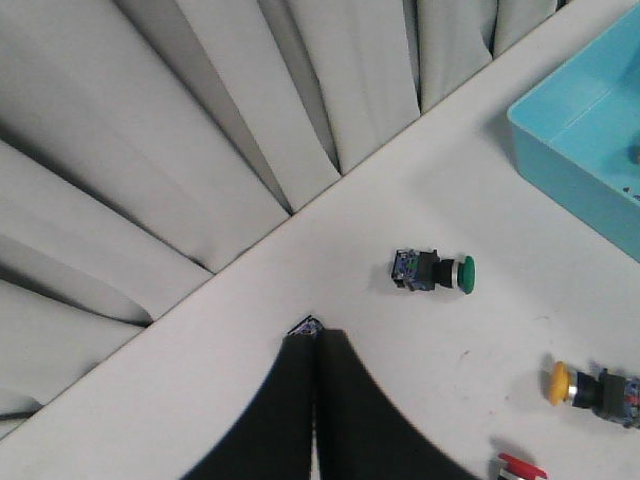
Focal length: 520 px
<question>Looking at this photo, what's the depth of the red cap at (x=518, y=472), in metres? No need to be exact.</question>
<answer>0.42 metres</answer>
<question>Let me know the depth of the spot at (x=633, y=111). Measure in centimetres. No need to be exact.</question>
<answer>55 centimetres</answer>
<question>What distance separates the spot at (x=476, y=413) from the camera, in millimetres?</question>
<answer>483 millimetres</answer>
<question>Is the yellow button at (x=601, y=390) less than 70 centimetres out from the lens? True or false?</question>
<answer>true</answer>
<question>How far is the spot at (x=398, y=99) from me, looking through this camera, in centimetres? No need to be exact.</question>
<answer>57 centimetres</answer>
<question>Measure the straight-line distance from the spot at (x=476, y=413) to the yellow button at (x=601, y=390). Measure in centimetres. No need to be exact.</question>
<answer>11 centimetres</answer>
